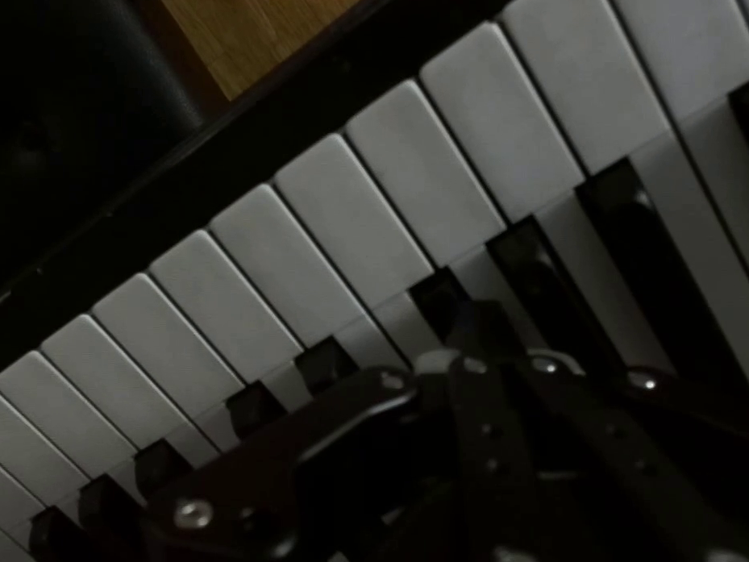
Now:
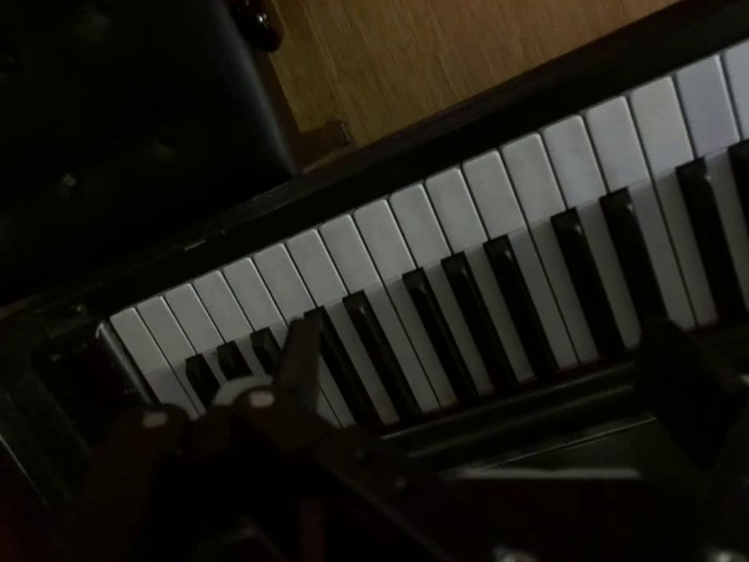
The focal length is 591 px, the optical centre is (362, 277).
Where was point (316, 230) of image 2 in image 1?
[203, 230]
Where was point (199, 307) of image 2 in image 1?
[20, 423]
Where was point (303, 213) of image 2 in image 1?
[175, 200]
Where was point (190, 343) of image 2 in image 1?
[27, 489]
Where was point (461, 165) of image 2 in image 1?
[493, 14]
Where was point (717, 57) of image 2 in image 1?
out of view
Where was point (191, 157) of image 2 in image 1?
[72, 160]
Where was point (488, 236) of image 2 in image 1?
[580, 170]
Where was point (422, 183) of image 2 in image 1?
[411, 77]
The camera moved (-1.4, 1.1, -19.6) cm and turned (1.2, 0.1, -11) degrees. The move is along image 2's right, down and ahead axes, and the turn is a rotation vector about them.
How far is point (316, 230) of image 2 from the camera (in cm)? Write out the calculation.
In image 1: (203, 230)
Lens distortion: small
With the camera's turn undone = (203, 230) rotated by (-1.2, -0.1, 11) degrees = (213, 213)
Disparity in x = 213 − 316 = -103 px
Pixels from centre = 213 − 362 = -149 px
Depth = (focal length × move right − pixels from centre × move ahead) / disparity = (591 × (-1.4) − (-149) × (-19.6)) / (-103) = (-827.4 − 2920.4) / (-103) = -3747.8 / (-103) = 36.4 cm
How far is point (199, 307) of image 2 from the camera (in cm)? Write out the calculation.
In image 1: (20, 423)
Lens distortion: small
With the camera's turn undone = (20, 423) rotated by (-1.2, -0.1, 11) degrees = (-6, 368)
Disparity in x = -6 − 199 = -205 px
Pixels from centre = -6 − 362 = -368 px
Depth = (focal length × move right − pixels from centre × move ahead) / disparity = (591 × (-1.4) − (-368) × (-19.6)) / (-205) = (-827.4 − 7212.8) / (-205) = -8040.2 / (-205) = 39.2 cm
